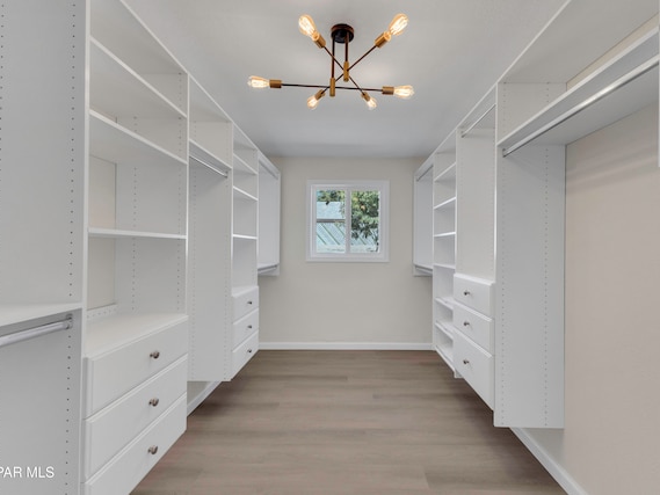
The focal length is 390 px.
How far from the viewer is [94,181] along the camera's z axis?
1.91m

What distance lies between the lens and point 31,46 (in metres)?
1.20

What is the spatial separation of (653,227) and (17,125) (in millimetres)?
2193

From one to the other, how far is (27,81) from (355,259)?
382cm

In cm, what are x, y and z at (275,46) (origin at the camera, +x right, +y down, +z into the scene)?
(-31, -113, 219)

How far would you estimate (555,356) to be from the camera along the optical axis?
2.02 m

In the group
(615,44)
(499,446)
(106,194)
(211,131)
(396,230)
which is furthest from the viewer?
(396,230)

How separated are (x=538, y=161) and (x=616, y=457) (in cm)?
142

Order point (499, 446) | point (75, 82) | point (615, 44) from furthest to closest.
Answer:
point (499, 446) → point (615, 44) → point (75, 82)

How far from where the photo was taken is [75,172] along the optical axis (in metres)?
1.20

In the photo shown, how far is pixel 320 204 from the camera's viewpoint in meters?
4.84

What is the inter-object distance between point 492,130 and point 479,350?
155 cm

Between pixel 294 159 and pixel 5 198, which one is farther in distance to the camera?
pixel 294 159

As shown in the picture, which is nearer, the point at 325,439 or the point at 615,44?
the point at 615,44

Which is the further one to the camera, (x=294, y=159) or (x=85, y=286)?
(x=294, y=159)

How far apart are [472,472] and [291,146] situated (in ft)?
11.3

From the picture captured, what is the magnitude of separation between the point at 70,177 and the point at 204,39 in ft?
4.32

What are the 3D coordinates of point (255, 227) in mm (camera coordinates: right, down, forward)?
(-641, -172, 3375)

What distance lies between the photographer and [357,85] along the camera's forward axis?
261 centimetres

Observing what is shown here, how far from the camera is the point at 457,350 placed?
2694mm

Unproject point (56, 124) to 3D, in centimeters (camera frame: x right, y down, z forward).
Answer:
(-83, -37, 120)

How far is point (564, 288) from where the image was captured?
79.0 inches

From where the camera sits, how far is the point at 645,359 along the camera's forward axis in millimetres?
1442
